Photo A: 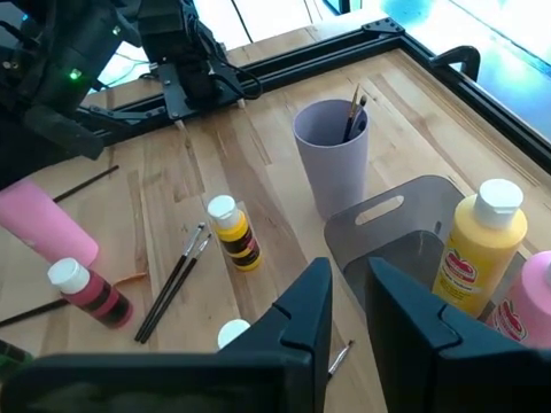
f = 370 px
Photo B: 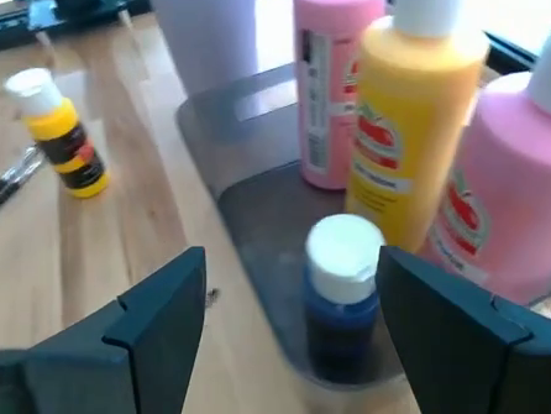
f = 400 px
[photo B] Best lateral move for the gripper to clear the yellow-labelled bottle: right.
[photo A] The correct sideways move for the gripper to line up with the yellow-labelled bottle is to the right.
